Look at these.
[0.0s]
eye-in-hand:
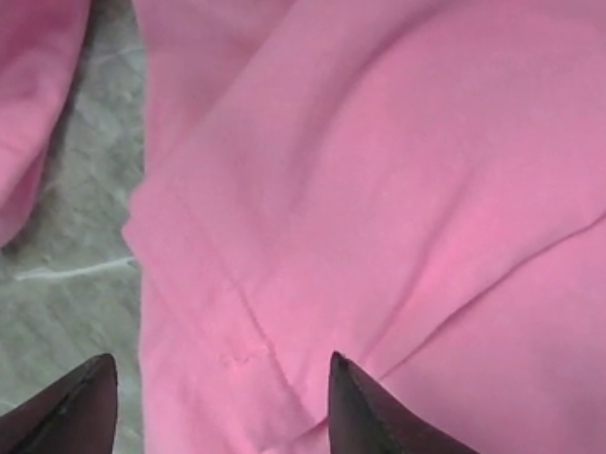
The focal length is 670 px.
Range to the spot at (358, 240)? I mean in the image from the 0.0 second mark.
232 mm
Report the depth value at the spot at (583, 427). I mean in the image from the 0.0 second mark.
208 mm
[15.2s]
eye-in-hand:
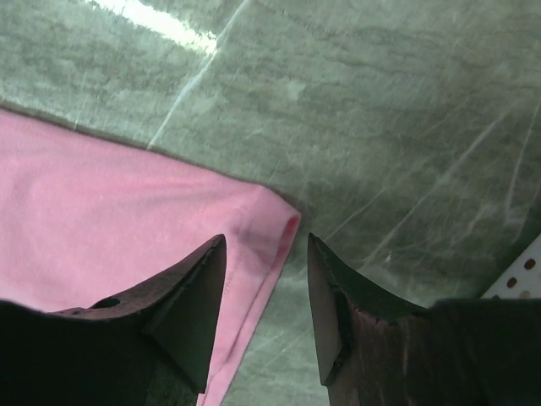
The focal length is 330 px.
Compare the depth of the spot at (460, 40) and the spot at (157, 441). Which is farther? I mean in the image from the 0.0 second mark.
The spot at (157, 441)
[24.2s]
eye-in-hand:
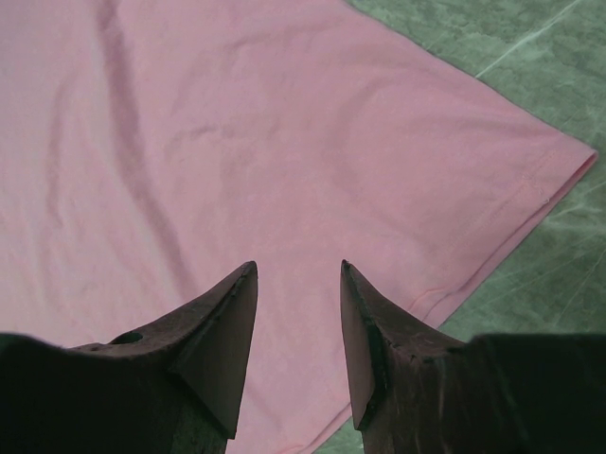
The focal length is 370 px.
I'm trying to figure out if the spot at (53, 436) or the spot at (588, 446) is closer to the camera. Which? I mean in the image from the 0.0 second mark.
The spot at (53, 436)
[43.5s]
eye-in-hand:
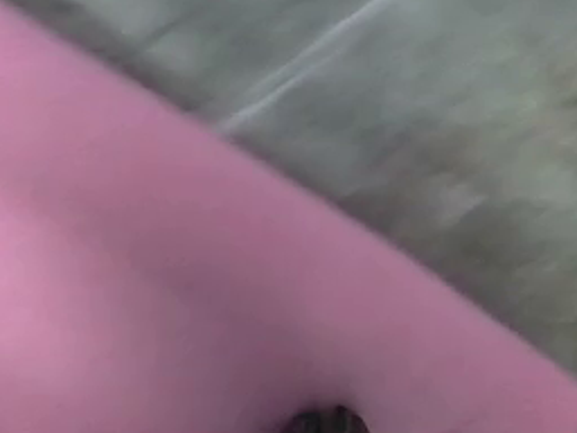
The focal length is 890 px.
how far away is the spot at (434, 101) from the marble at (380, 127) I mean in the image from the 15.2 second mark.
24 mm
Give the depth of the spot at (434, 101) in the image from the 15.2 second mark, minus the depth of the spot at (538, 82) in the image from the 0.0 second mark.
-71 mm
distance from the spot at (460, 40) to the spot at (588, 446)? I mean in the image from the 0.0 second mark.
130 mm
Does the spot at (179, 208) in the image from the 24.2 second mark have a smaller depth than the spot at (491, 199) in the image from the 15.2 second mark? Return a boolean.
False
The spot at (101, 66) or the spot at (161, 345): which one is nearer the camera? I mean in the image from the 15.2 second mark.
The spot at (161, 345)
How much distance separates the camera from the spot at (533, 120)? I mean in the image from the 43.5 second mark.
136 mm
